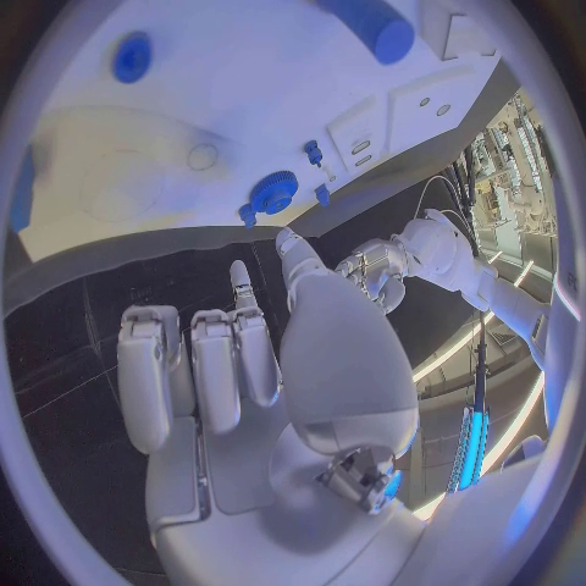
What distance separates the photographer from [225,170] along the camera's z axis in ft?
0.405

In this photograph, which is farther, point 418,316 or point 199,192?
point 418,316

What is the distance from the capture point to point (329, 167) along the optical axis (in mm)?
197

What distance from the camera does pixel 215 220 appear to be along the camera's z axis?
7.82 inches

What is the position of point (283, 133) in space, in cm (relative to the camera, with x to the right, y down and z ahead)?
(-0.3, -10.6, 11.3)

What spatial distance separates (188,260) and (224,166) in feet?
2.173

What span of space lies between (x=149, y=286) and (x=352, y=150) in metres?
0.769

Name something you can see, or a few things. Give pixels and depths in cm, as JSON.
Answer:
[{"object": "gear", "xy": [272, 192], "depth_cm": 17.1}]

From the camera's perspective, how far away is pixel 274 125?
0.100 meters

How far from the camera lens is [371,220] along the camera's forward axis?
631 mm

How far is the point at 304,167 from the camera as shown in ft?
0.584

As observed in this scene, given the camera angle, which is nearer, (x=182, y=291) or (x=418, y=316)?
(x=182, y=291)

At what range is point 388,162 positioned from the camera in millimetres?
237

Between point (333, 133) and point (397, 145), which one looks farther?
point (397, 145)

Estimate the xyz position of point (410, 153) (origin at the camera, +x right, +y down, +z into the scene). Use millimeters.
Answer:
(229, -207, 212)

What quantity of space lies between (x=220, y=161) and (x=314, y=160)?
88 millimetres

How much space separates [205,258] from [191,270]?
83 mm

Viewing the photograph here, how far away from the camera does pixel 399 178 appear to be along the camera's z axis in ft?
1.163
